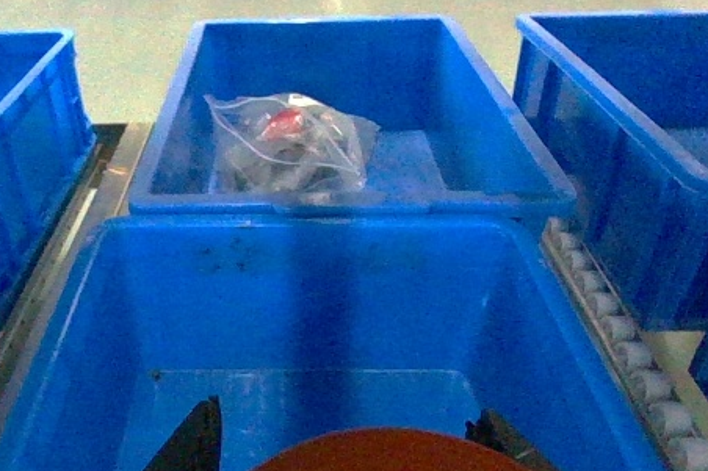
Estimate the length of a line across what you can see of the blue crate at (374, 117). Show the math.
True size ≈ 35.3 cm
Edge pixels: (162, 109), (527, 123)
Size in the image = √((527 - 162)² + (123 - 109)²) = 365 px
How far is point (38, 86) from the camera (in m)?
0.737
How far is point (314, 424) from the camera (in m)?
0.510
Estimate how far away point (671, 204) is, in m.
0.534
